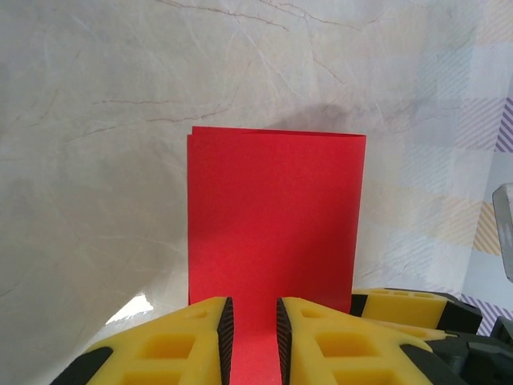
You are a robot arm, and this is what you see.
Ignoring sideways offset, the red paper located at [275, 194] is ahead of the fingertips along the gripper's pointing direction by 4.2 centimeters.
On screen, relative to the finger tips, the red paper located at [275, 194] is higher.
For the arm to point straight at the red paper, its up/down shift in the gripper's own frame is 1.8 centimeters up.
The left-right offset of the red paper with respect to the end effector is 0.8 centimeters to the right.
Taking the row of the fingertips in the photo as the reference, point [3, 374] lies below it.
